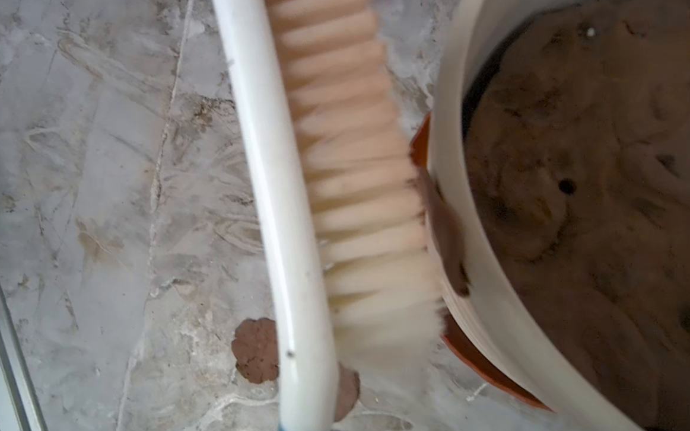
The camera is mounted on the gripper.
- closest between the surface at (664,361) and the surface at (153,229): surface at (664,361)
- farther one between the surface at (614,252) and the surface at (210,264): surface at (210,264)
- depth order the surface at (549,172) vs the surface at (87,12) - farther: surface at (87,12)
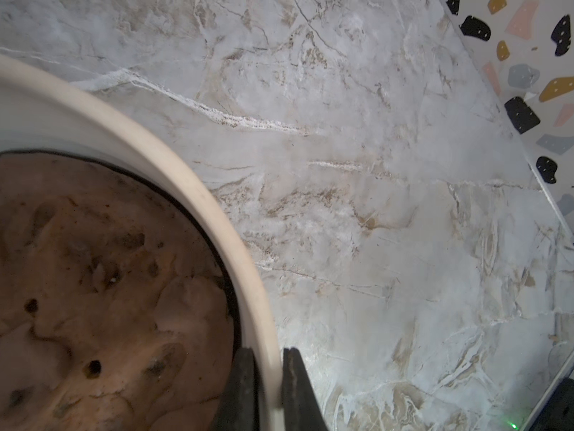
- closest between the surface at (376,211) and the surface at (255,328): surface at (255,328)
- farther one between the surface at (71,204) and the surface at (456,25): surface at (456,25)
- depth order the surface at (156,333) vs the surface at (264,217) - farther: surface at (264,217)
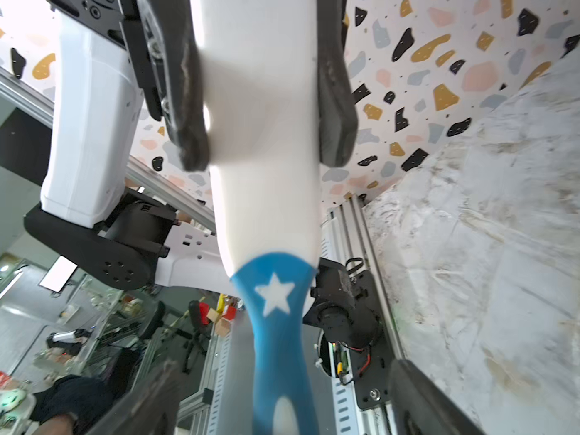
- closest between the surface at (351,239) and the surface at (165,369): surface at (165,369)
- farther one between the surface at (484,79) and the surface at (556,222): surface at (484,79)
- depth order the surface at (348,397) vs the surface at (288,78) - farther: surface at (348,397)
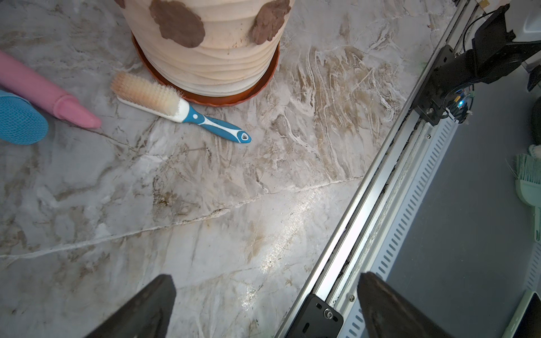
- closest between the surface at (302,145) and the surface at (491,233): surface at (302,145)
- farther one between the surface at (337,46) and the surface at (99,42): surface at (337,46)
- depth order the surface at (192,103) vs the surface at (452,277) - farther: surface at (452,277)
